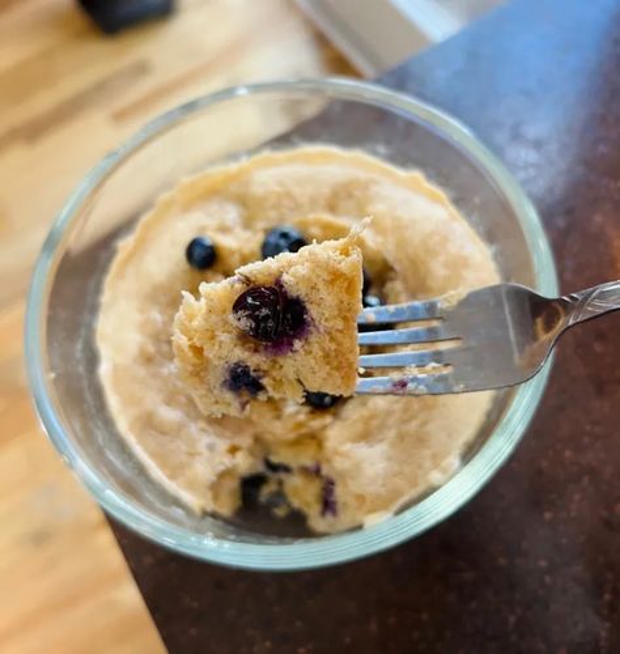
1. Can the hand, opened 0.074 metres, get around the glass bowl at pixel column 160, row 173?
Nope
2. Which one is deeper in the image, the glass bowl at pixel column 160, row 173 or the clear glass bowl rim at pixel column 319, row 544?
glass bowl
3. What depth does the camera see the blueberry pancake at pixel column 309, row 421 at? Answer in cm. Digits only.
36.7
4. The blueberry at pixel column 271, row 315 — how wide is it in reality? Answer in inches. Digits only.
0.6
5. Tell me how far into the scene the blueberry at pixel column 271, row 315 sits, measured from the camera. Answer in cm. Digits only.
32.9
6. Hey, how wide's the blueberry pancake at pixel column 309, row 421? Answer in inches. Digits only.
4.4
